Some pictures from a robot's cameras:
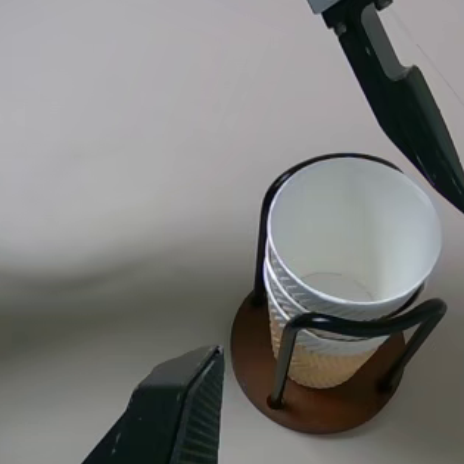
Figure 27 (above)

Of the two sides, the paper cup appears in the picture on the right.
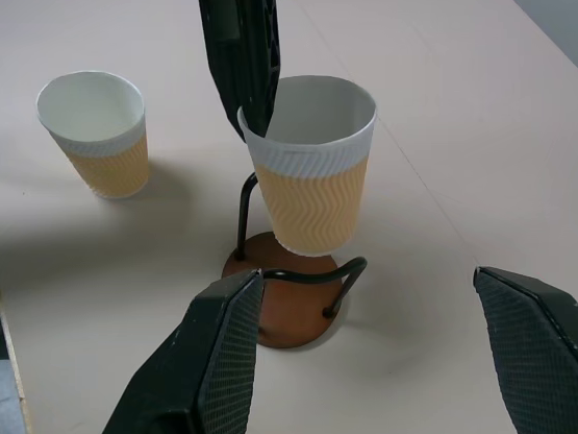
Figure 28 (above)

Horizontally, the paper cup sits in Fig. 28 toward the left.
